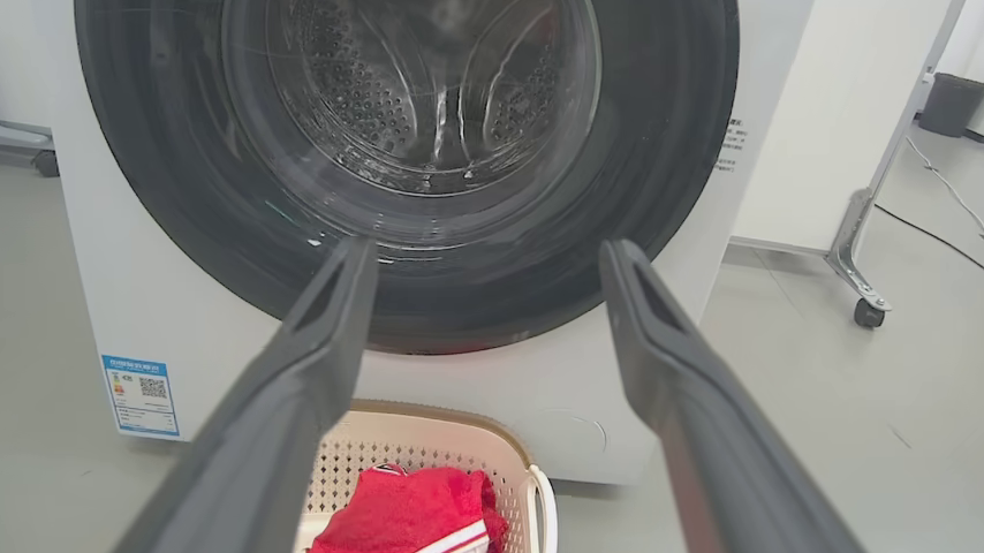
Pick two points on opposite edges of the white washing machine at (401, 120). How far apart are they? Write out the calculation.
Physical span ~ 55.6 cm
Edge pixels: (54, 120), (769, 120)
Span in pixels = 769 - 54 = 715 px
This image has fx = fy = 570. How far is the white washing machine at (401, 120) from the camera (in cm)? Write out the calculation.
Distance from the camera = focal length * physical span / span in pixels = 570 * 55.6 / 715 = 44.3 cm
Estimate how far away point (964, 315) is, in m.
1.127
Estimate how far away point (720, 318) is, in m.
0.994
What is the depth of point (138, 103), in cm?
40.3
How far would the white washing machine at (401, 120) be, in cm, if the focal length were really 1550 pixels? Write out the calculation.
Distance from the camera = focal length * physical span / span in pixels = 1550 * 55.6 / 715 = 120.5 cm
